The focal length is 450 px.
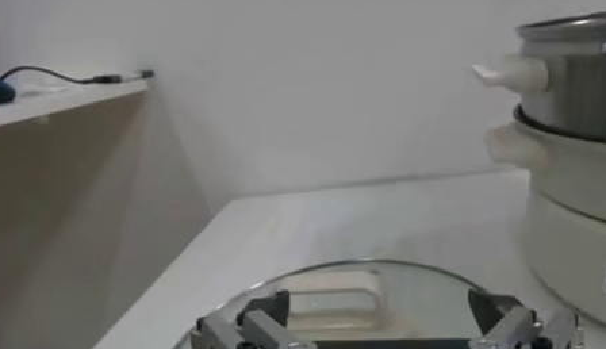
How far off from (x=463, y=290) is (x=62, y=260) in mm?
748

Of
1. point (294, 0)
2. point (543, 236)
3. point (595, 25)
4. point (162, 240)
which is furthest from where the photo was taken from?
point (162, 240)

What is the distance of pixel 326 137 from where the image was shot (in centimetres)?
70.0

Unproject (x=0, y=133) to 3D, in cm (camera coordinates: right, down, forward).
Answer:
(-50.0, -6.7, 80.6)

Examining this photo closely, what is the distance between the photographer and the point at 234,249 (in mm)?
560

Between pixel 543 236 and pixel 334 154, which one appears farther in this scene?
pixel 334 154

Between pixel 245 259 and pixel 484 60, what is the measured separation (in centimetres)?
43.4

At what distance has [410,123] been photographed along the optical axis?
0.668 meters

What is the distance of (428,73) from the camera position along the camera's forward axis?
2.113 ft

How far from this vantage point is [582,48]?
26.1 centimetres

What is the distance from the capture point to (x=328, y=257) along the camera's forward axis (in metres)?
0.493

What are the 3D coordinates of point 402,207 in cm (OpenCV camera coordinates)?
(13.6, 4.5, 59.1)

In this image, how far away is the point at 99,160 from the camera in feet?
2.575

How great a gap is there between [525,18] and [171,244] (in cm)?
67.1

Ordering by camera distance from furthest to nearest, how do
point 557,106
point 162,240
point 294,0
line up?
point 162,240
point 294,0
point 557,106

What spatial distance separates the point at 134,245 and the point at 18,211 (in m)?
0.213

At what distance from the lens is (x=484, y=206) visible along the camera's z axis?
0.542 metres

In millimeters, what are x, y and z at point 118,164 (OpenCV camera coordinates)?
(-303, -15, 781)

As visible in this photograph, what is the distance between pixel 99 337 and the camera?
891 millimetres

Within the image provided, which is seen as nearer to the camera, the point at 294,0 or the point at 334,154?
the point at 294,0

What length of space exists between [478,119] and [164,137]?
49.7 cm

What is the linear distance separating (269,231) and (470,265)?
0.882ft

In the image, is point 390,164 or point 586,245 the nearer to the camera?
point 586,245
